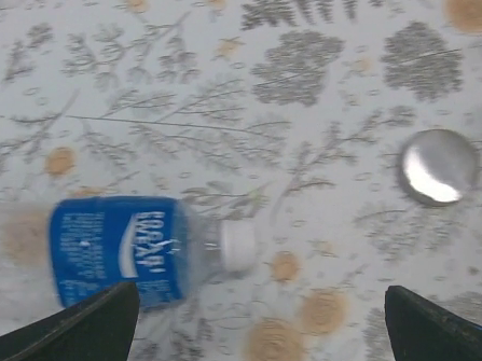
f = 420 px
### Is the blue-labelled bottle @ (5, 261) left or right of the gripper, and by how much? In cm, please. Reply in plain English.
The off-center distance of the blue-labelled bottle @ (5, 261) from the gripper centerline is 17.5 centimetres to the left.

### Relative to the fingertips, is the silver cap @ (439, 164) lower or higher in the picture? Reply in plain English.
In the picture, the silver cap @ (439, 164) appears higher than the fingertips.

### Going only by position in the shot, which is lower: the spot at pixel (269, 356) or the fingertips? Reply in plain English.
The spot at pixel (269, 356) is lower in the shot.

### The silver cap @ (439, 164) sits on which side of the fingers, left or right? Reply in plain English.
Horizontally, the silver cap @ (439, 164) is offset from the gripper to the right.

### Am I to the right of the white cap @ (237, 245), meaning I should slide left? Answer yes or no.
Yes.

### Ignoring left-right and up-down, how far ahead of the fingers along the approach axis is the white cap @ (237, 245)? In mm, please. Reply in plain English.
For the fingertips to be even with the white cap @ (237, 245), the arm must advance 72 millimetres.

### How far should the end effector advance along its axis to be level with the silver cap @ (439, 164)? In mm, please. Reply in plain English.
To be level with the silver cap @ (439, 164), the gripper must still advance 143 millimetres.

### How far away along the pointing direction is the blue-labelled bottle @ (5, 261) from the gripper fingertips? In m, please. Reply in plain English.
The forward distance from the fingertips along the gripper's pointing direction to the blue-labelled bottle @ (5, 261) is 0.090 metres.

